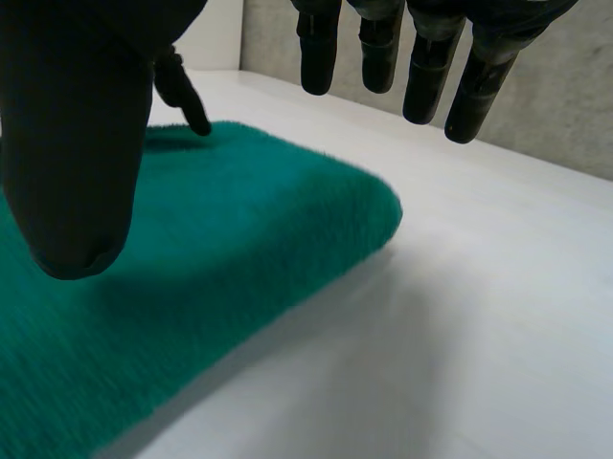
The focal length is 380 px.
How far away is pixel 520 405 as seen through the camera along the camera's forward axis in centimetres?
16.0

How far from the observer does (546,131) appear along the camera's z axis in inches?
21.78

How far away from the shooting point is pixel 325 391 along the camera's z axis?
0.152 metres

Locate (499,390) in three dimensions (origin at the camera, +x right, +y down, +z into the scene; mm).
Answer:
(87, 73, 165)

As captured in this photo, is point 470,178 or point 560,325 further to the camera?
point 470,178

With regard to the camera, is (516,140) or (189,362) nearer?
(189,362)

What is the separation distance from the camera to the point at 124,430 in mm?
124

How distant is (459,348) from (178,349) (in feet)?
0.430

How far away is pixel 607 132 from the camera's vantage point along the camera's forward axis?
508 mm

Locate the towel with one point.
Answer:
[221, 239]

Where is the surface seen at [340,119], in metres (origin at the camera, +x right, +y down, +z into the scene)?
(0.057, -0.165, 0.581)

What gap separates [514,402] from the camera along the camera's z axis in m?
0.161

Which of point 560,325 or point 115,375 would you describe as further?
point 560,325

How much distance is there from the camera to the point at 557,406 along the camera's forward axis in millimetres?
162

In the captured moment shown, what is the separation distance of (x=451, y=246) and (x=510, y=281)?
46mm

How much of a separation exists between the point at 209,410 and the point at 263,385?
0.075 feet

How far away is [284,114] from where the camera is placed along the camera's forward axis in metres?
0.545

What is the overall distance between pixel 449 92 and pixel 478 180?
0.270 meters
